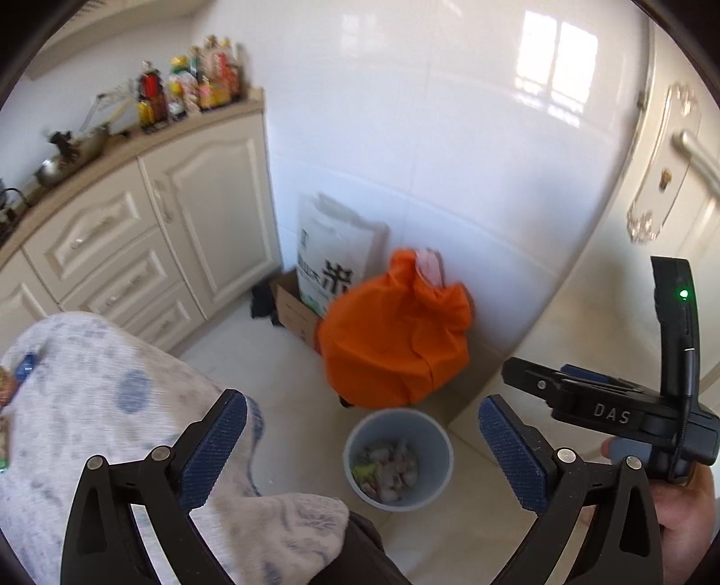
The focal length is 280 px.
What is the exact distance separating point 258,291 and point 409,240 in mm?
688

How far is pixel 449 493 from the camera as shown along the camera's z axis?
72.1 cm

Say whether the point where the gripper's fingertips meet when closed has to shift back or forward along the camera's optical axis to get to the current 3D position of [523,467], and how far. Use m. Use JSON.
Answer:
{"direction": "back", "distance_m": 0.061}

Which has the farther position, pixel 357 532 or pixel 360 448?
pixel 360 448

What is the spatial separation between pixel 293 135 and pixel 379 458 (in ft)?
3.120

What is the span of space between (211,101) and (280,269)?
2.448 ft

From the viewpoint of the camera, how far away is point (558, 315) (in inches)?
14.79

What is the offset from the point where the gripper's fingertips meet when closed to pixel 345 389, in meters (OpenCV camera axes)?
(-0.033, 0.130, 0.488)

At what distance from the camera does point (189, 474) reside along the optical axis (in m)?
0.061

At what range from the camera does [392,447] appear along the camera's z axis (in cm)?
74.7

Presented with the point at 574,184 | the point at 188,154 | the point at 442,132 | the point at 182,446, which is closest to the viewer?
the point at 182,446

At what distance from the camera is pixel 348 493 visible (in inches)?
28.46

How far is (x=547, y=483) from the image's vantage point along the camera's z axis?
2.24 inches

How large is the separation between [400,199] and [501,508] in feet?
3.169

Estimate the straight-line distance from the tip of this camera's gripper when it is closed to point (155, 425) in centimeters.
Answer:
15.8

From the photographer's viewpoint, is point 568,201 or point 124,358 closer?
point 124,358

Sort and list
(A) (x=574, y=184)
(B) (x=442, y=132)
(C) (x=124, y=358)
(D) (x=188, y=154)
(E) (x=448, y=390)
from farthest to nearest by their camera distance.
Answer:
(E) (x=448, y=390) → (D) (x=188, y=154) → (B) (x=442, y=132) → (A) (x=574, y=184) → (C) (x=124, y=358)

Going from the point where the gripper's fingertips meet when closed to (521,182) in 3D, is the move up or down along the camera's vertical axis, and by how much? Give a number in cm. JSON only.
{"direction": "up", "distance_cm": 26.8}

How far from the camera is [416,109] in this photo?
432mm

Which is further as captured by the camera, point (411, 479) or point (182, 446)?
point (411, 479)

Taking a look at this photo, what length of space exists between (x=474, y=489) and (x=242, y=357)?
3.065 ft

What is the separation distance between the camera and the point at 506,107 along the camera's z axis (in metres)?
0.325

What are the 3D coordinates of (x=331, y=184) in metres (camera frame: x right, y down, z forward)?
(-0.078, -0.354, 0.710)

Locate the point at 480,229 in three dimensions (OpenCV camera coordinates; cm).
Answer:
(24.3, -17.3, 51.8)

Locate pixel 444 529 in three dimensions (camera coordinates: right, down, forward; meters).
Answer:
(0.255, 0.646, 0.646)

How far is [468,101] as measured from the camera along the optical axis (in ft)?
1.185

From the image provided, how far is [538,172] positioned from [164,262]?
37.99 inches
